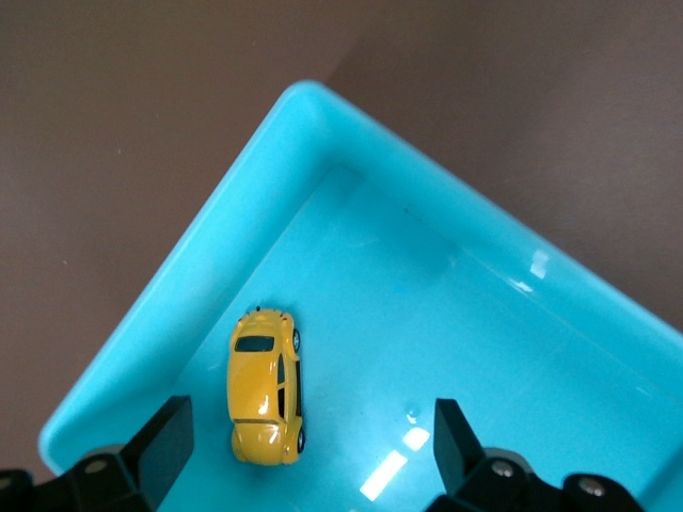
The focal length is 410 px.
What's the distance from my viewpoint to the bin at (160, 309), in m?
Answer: approx. 0.231 metres
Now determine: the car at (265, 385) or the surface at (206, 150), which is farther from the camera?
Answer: the surface at (206, 150)
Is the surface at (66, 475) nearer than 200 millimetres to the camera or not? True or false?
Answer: true
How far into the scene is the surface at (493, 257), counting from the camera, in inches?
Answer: approx. 10.2 inches
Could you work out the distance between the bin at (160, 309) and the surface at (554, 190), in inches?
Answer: approx. 10.2 inches
